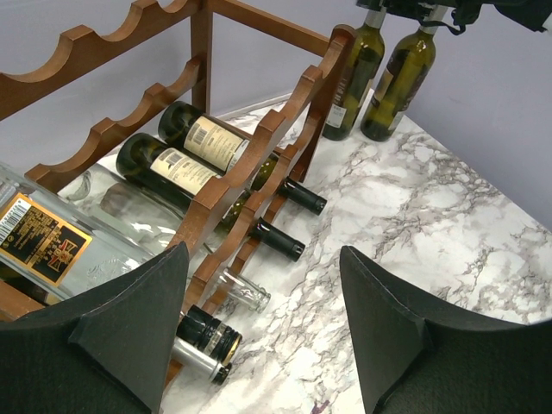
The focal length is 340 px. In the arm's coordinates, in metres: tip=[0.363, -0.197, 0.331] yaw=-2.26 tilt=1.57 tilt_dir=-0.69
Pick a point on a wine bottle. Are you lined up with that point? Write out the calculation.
Wine bottle: at (188, 129)
Going straight down, the gripper lands at: (223, 399)
Gap right in the picture ≈ -0.097 m
Gap up in the picture ≈ 0.358 m
Picture right, in the arm's axes = (cos(yaw), sin(yaw)) = (cos(-2.26), sin(-2.26)) = (-0.636, -0.772)
Picture up, in the arm's axes = (-sin(yaw), cos(yaw)) = (0.772, -0.636)
Move = gap right * picture right + gap up * picture up = -0.097 * (-0.636, -0.772) + 0.358 * (0.772, -0.636) = (0.338, -0.153) m
Target = tip + move = (0.363, -0.197) + (0.338, -0.153) = (0.701, -0.350) m
Length of the move = sqrt(0.338^2 + (-0.153)^2) = 0.371 m
Lined up (within 0.02 m)? 0.371 >= 0.02, so no
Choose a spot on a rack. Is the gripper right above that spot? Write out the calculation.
Rack: at (83, 51)
Going straight down, the gripper lands at: (223, 399)
Gap right in the picture ≈ -0.172 m
Gap up in the picture ≈ 0.239 m
Picture right, in the arm's axes = (cos(yaw), sin(yaw)) = (cos(-2.26), sin(-2.26)) = (-0.636, -0.772)
Picture up, in the arm's axes = (-sin(yaw), cos(yaw)) = (0.772, -0.636)
Move = gap right * picture right + gap up * picture up = -0.172 * (-0.636, -0.772) + 0.239 * (0.772, -0.636) = (0.294, -0.019) m
Target = tip + move = (0.363, -0.197) + (0.294, -0.019) = (0.657, -0.216) m
Length of the move = sqrt(0.294^2 + (-0.019)^2) = 0.295 m
Lined up (within 0.02 m)? 0.295 >= 0.02, so no
